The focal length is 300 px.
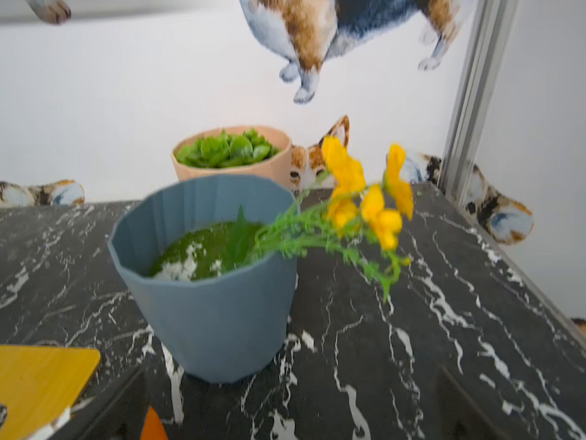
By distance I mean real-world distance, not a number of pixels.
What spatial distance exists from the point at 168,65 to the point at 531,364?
548mm

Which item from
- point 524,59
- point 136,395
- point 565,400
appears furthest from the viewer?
point 524,59

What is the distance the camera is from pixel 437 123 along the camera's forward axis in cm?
49.6

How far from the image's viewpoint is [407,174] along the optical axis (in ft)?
1.780

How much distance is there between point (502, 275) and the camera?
1.094 ft

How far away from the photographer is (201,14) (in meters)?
0.413

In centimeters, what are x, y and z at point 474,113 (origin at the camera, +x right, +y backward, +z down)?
(25.6, -41.5, -14.1)

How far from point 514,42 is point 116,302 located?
54.0 centimetres

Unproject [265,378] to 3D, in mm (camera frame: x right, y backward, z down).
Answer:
(-23, -252, 124)

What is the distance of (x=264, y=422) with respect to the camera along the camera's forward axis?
0.226 meters

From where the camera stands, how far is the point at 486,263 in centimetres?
34.8

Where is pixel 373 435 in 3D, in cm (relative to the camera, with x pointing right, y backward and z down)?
(5.8, -21.6, 14.4)

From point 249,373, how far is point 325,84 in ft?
1.296

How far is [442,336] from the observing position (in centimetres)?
27.8

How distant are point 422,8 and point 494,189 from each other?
262mm

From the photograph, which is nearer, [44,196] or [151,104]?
[151,104]

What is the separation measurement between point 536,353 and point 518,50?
31.3 centimetres

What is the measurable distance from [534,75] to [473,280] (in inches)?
8.99

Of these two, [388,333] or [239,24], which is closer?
[388,333]

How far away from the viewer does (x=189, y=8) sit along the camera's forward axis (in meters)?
0.409

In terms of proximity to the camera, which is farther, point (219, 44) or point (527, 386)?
point (219, 44)

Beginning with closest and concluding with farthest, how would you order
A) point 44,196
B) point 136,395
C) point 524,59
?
point 136,395 → point 524,59 → point 44,196

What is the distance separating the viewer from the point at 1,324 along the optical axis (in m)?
0.307
